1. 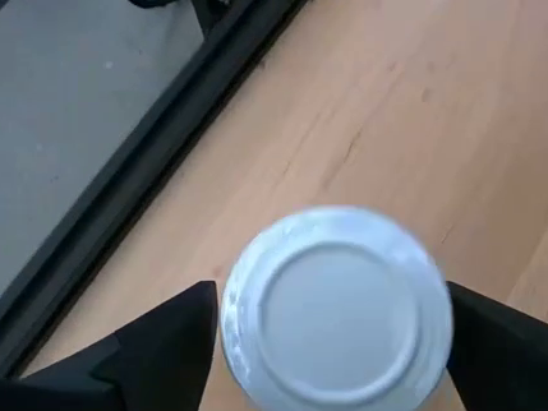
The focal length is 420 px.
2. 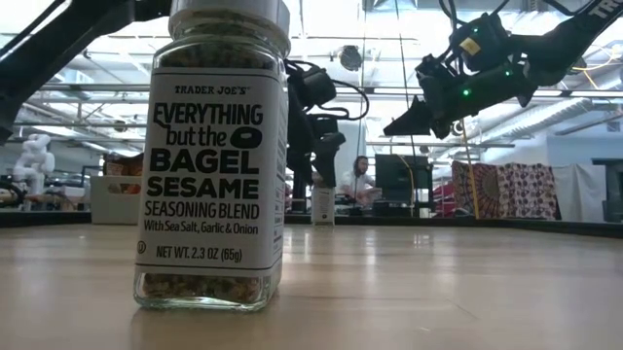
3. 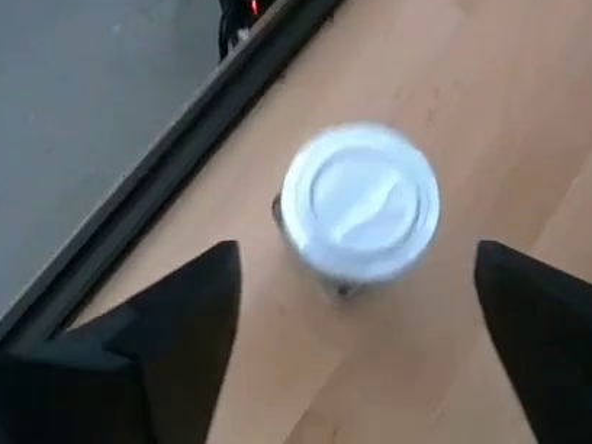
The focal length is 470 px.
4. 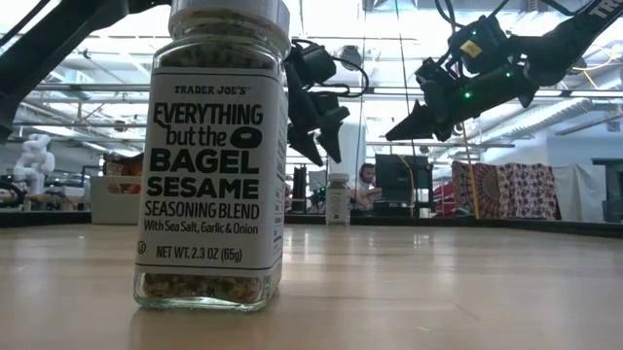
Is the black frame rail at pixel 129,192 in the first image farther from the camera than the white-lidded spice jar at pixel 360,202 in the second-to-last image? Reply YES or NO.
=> YES
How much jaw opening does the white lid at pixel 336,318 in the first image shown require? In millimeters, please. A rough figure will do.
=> 43 millimetres
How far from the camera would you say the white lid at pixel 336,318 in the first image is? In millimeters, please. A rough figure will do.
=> 76 millimetres
